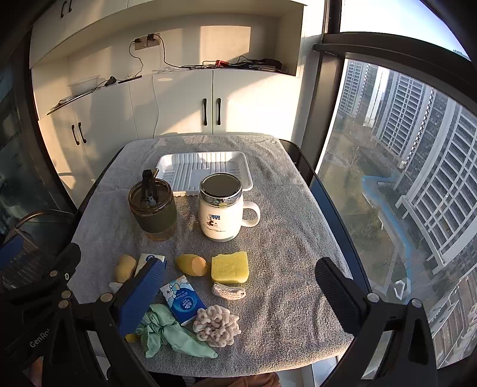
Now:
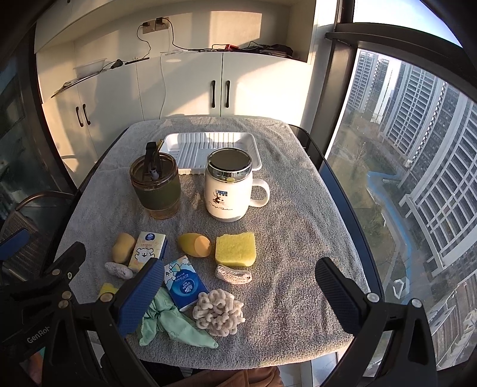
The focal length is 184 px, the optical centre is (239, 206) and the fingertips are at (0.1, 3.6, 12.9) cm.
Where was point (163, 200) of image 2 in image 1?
[161, 224]
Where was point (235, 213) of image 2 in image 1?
[228, 234]
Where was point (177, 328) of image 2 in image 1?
[179, 341]
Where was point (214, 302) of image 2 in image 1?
[211, 317]
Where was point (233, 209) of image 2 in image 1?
[226, 231]
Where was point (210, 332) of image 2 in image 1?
[210, 343]
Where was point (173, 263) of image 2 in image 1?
[173, 282]
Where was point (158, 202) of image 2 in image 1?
[156, 226]
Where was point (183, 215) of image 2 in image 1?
[180, 236]
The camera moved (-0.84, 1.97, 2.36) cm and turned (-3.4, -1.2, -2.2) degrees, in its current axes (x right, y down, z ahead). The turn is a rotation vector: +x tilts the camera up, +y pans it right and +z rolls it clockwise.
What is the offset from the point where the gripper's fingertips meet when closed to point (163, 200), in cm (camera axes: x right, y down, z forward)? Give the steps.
Same point in image 1: (161, 224)
Lens distortion: too large to triangulate
Depth ≈ 30.1 cm
Right of the camera ≈ -13.2 cm
Down from the camera ≈ -1.1 cm
From the fingertips = (right, down, depth) - fingertips = (-13.2, -1.1, 30.1) - (0.1, 3.6, 12.9) = (-13.3, -4.7, 17.2) cm
Would the fingertips close on that exact spot? no
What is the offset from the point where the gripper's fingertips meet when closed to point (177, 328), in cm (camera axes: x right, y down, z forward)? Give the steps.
Same point in image 1: (179, 341)
Lens distortion: too large to triangulate
Depth ≈ 19.6 cm
Right of the camera ≈ -8.2 cm
Down from the camera ≈ 16.3 cm
From the fingertips = (right, down, depth) - fingertips = (-8.2, 16.3, 19.6) - (0.1, 3.6, 12.9) = (-8.3, 12.7, 6.7) cm
Would the fingertips close on that exact spot? no
